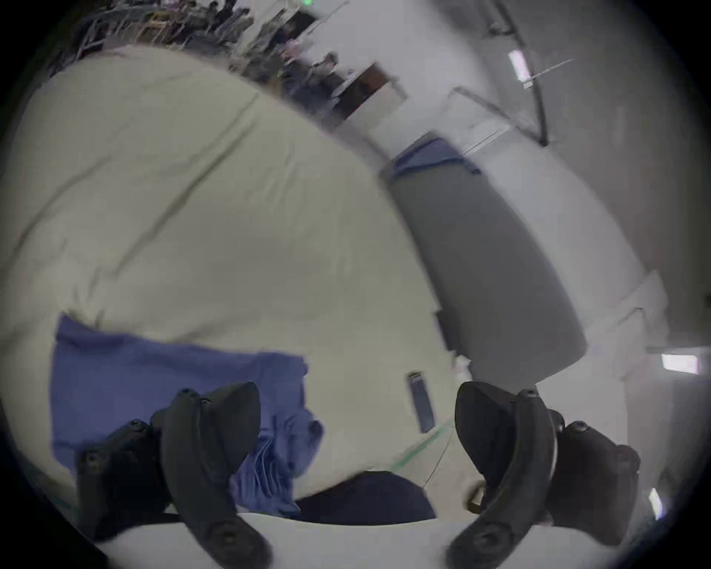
farther item, the surface at (511, 160) vs the surface at (252, 153):
The surface at (511, 160).
the surface at (240, 269) camera range:
29 centimeters.
depth to the surface at (492, 368):
62 centimeters.
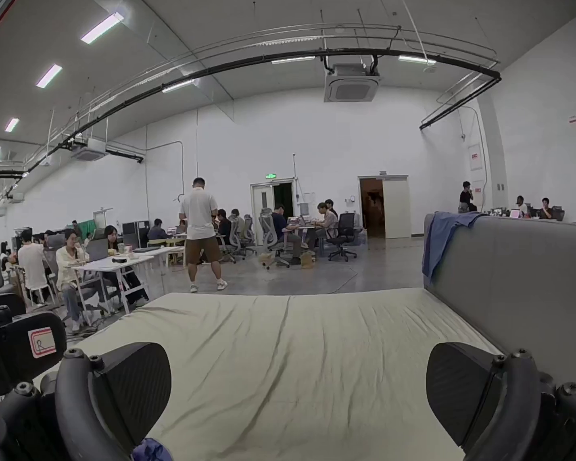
farther item, the surface at (176, 333) vs the surface at (345, 201):
The surface at (345, 201).
the surface at (297, 164) camera range:
730 centimeters.
depth to the surface at (429, 211):
680 centimeters.
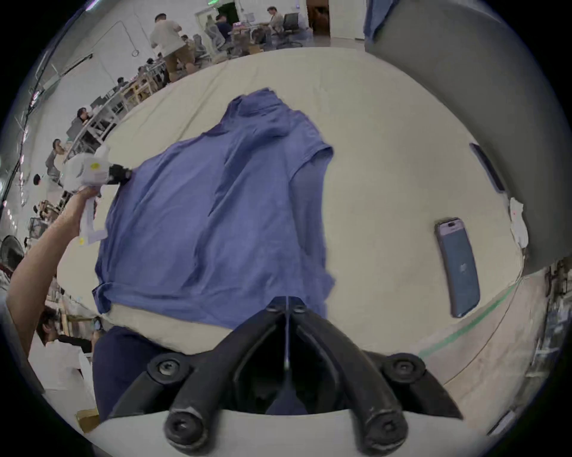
farther item, the surface at (204, 122) vs the surface at (332, 128):
The surface at (204, 122).
the surface at (434, 203) camera range:
21 centimeters.
depth to the surface at (313, 110):
32 centimeters.
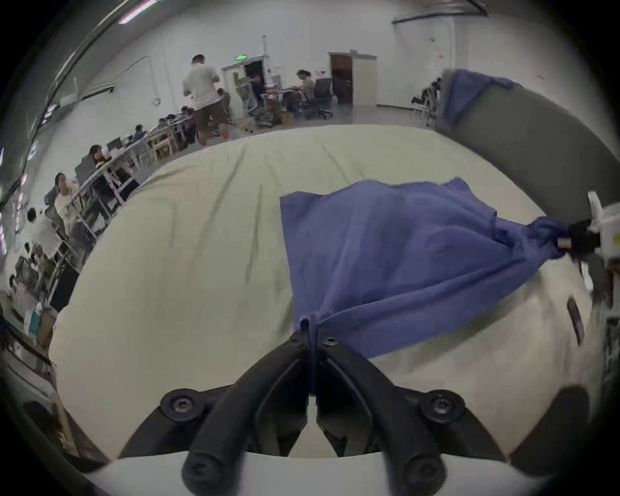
farther item, the surface at (273, 141) vs the surface at (336, 221):
The surface at (273, 141).
the surface at (221, 181) camera range:
54 centimeters.
depth to the surface at (409, 324):
15 centimeters.
